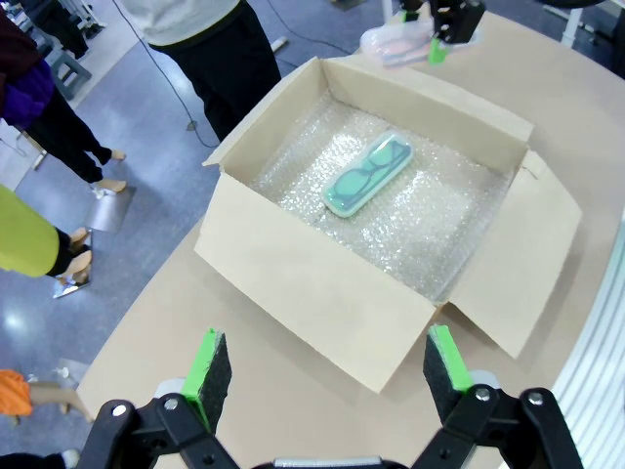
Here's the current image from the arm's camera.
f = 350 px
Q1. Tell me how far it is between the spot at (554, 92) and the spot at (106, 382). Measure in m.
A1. 0.988 m

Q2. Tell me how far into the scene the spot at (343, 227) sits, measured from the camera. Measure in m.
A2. 0.517 m

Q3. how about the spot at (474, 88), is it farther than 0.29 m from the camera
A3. yes

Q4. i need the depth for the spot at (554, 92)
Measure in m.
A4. 0.540 m

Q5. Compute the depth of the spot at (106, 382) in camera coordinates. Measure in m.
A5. 0.502 m

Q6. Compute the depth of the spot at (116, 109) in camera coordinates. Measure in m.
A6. 2.221 m

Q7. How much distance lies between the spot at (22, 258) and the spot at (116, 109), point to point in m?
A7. 1.493 m

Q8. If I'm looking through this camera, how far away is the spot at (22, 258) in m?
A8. 1.168 m

